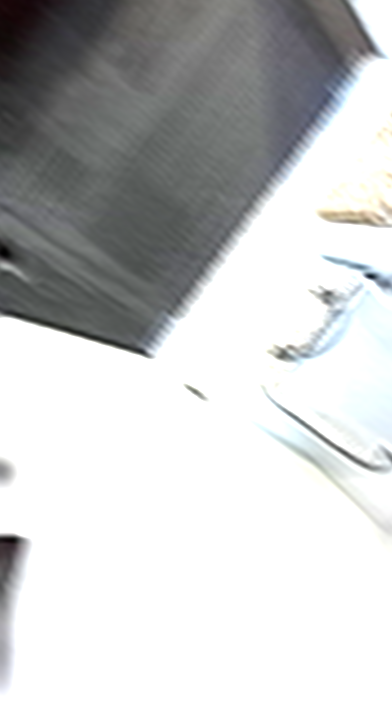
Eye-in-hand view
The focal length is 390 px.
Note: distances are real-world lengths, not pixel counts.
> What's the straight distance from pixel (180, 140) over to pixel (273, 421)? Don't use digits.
twenty-five inches
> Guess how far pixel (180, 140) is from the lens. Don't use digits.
thirty inches
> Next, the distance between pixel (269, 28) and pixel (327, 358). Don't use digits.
twenty-seven inches
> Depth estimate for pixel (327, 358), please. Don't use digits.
thirty-five inches
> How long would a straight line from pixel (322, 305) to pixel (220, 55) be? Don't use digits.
twenty inches
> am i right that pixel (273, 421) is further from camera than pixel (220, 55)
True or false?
true
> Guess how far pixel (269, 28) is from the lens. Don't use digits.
twenty-nine inches
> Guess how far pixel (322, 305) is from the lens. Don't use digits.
twenty-seven inches
